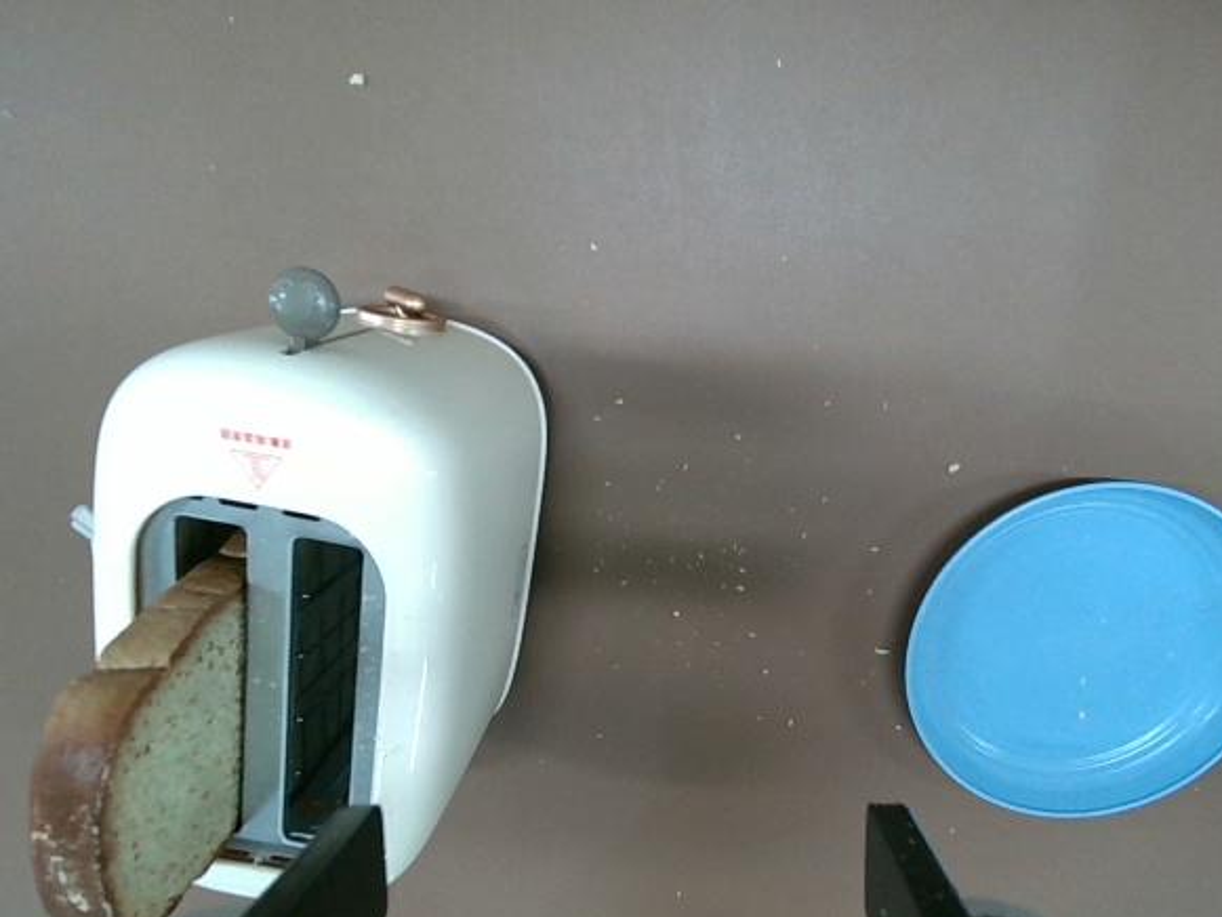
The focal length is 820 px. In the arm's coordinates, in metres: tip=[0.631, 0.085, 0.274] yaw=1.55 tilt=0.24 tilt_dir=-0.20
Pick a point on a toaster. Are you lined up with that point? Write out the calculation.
Toaster: at (398, 505)
Going straight down, the gripper lands at: (682, 462)
Gap right in the image ≈ -0.089 m
Gap up in the image ≈ 0.029 m, ignoring height (the point only appears below the landing spot because of the viewpoint)
Image right, in the arm's axes = (cos(yaw), sin(yaw)) = (cos(1.55), sin(1.55)) = (0.021, 1.000)
Image up, in the arm's axes = (-sin(yaw), cos(yaw)) = (-1.000, 0.021)
Move = gap right × image right + gap up × image up = -0.089 × (0.021, 1.000) + 0.029 × (-1.000, 0.021) = (-0.031, -0.088) m
Goal = tip + move = (0.631, 0.085) + (-0.031, -0.088) = (0.600, -0.003) m
Length of the move = √((-0.031)² + (-0.088)²) = 0.093 m
Lined up (within 0.02 m)? 0.093 ≥ 0.02, so no
